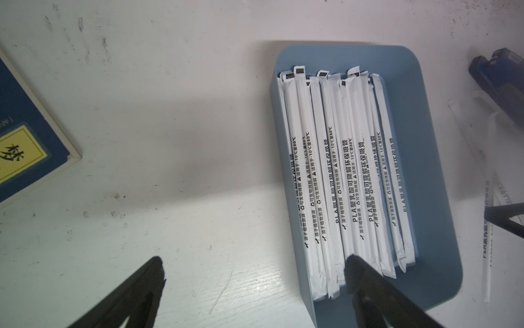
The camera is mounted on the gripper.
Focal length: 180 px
Estimate how far from the lens the blue-grey storage box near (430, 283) is. -> Around 21.5 cm.
lateral/vertical alignment correction for the blue-grey storage box -> Move the gripper 20.1 cm right and 12.8 cm down.
